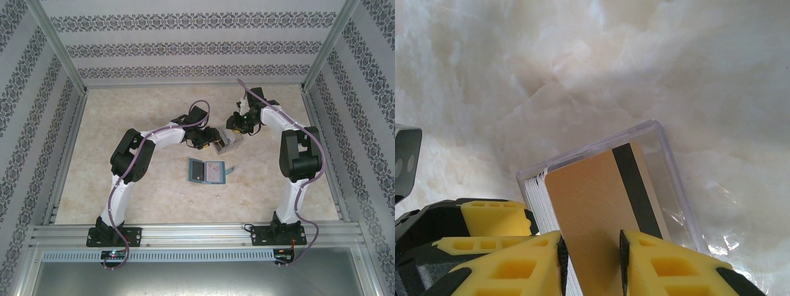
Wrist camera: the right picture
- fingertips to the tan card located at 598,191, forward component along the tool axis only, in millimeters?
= 7
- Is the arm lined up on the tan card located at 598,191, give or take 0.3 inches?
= no
